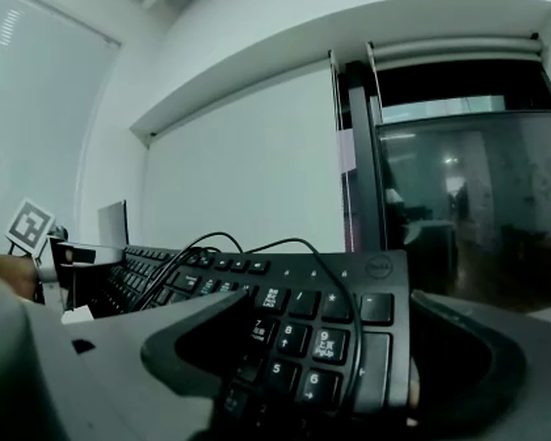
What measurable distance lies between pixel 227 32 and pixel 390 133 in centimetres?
96.6

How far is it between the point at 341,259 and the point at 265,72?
857mm

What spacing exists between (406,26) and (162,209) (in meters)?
1.353

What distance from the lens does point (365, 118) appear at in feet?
1.866

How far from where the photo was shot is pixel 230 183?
30.57 inches

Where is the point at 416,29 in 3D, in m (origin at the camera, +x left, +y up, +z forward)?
(-0.423, 0.628, 0.359)

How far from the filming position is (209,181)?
0.846m

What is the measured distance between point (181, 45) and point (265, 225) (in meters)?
1.186

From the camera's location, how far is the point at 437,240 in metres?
0.126

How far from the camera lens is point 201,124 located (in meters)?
0.910

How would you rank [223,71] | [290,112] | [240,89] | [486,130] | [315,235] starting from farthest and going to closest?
[240,89], [223,71], [290,112], [315,235], [486,130]

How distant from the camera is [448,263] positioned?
122 millimetres

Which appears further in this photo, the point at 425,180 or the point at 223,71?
the point at 223,71

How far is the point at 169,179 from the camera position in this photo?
1030 millimetres

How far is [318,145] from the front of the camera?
1.911 ft

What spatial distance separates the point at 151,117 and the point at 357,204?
4.021 feet

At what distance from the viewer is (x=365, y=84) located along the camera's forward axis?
575mm

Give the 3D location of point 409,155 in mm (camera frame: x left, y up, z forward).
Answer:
(-111, 54, 134)

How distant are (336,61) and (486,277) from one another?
792mm

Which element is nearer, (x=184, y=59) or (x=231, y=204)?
(x=231, y=204)

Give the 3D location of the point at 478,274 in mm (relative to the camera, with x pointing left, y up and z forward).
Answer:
(-159, -52, 107)

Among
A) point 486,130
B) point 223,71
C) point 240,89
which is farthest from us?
point 240,89

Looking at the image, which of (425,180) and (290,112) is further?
(290,112)
